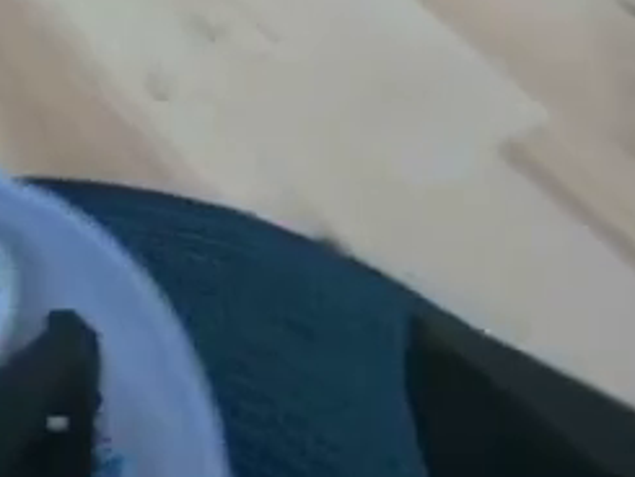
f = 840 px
The range from the camera to the point at [358, 226] is 22.3 cm.
Between the point at [470, 452] and the point at [19, 159], the one that comes first in depth is the point at [470, 452].
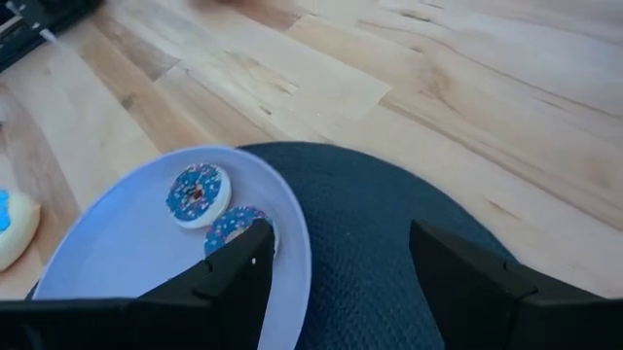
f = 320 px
The range from the camera to the point at [591, 178] is 18.3 cm.
Between the point at [72, 65] and the point at [532, 182], the one that comes first in depth is the point at [532, 182].
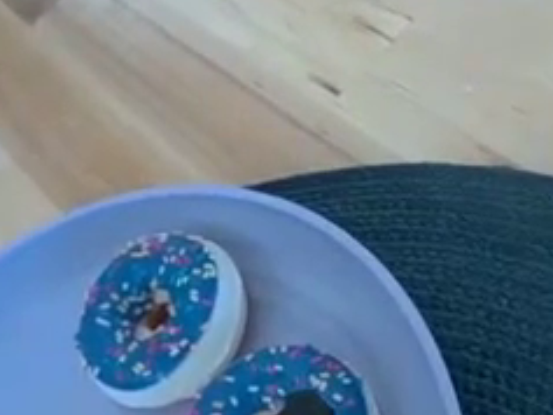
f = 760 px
The range from the camera to the point at [106, 43] is 33.1 cm.
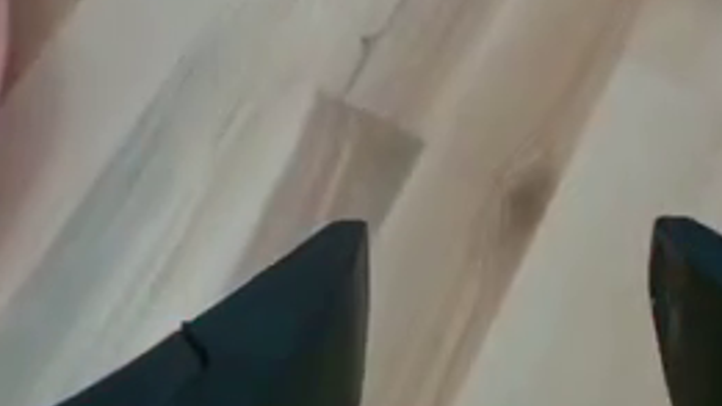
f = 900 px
The range from the camera to the point at [715, 23] is 29.8 cm.
